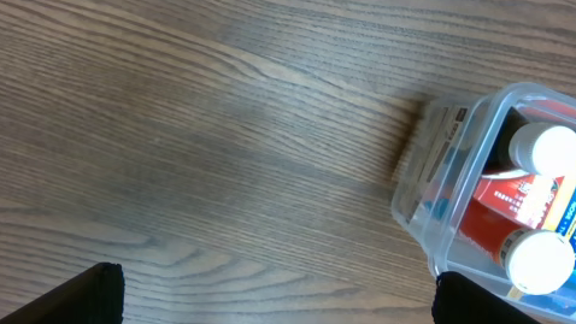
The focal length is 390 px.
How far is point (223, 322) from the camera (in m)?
0.330
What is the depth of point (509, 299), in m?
0.258
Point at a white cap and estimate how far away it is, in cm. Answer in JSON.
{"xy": [545, 145], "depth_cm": 21.2}
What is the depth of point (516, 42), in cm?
32.2
